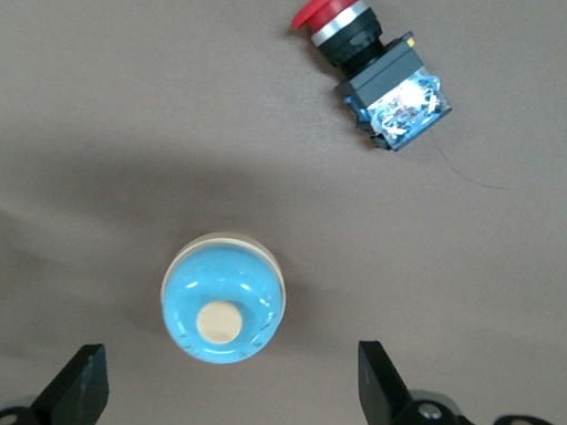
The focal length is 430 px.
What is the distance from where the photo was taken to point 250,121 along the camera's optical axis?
217 millimetres

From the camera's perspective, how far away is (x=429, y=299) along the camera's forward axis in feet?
0.787

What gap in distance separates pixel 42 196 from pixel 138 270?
0.207 feet

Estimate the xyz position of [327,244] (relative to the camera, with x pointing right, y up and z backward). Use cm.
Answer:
(2.3, -1.7, -23.1)

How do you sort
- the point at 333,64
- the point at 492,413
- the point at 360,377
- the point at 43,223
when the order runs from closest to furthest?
the point at 360,377
the point at 333,64
the point at 43,223
the point at 492,413

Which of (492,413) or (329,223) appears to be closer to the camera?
(329,223)

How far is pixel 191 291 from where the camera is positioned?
0.195 m

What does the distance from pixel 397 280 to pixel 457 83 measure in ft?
0.354

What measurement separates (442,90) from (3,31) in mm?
222

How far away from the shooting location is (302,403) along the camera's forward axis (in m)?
0.245

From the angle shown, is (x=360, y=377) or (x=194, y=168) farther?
(x=194, y=168)

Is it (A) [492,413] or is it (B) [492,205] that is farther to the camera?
(A) [492,413]

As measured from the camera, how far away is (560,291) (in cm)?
24.5

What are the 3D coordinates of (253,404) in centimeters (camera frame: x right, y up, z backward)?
(-1.7, -10.8, -24.3)

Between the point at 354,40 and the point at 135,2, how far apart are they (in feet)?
0.358

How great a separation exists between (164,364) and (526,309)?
202 millimetres

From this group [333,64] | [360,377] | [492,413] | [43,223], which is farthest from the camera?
[492,413]

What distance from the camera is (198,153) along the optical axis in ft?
0.714

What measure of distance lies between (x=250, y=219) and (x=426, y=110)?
10.1 centimetres

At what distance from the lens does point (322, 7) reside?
0.592ft

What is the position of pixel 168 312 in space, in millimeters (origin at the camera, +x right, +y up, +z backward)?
(-54, -47, -201)

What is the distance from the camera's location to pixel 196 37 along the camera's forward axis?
20.8 cm

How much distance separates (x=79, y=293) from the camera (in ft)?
0.740
